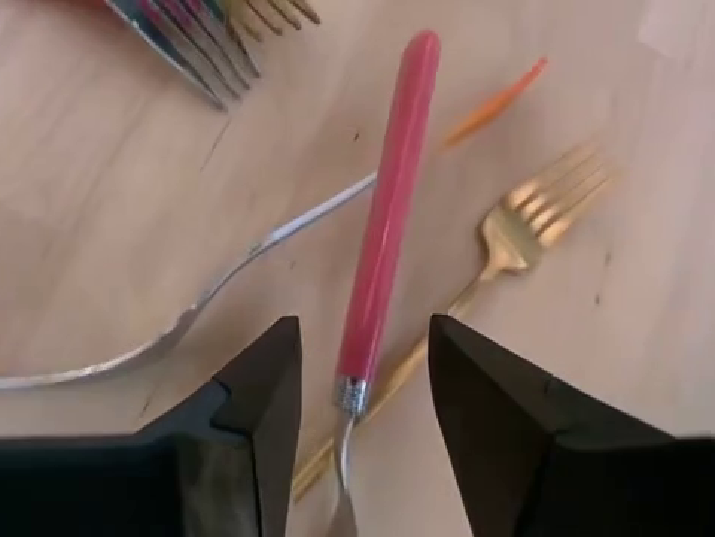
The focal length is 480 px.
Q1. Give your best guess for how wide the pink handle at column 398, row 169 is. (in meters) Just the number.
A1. 0.011

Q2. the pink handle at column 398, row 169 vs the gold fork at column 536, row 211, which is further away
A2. gold fork

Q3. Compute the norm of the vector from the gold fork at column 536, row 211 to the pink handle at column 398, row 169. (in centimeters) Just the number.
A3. 5.7

